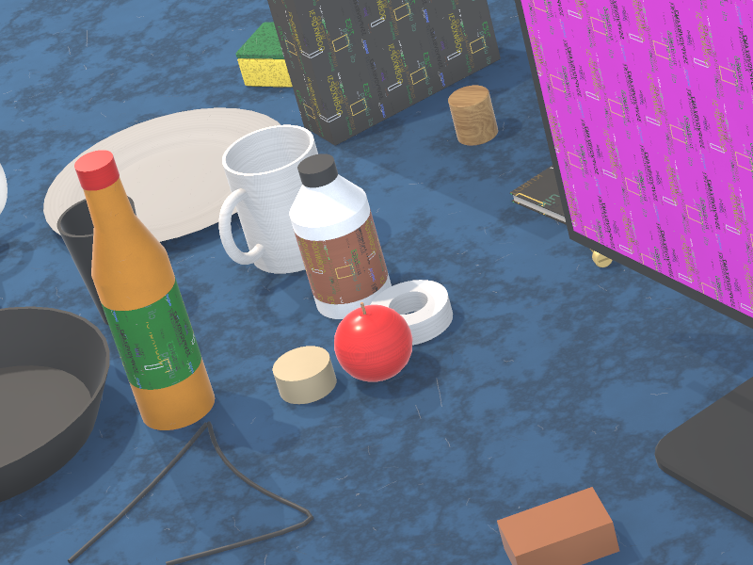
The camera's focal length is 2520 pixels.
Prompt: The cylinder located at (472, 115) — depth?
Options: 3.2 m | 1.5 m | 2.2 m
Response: 2.2 m

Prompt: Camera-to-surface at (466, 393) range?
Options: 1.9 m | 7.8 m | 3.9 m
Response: 1.9 m

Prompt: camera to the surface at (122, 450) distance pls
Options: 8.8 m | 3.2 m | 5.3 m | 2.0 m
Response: 2.0 m

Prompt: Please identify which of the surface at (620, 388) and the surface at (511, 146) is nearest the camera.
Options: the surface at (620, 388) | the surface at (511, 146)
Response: the surface at (620, 388)

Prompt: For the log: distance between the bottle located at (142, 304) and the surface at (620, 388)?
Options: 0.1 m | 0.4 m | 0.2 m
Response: 0.4 m

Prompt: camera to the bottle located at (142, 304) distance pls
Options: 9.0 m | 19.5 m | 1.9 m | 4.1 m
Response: 1.9 m

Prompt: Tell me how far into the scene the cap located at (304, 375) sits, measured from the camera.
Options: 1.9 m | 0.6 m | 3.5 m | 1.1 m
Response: 1.9 m

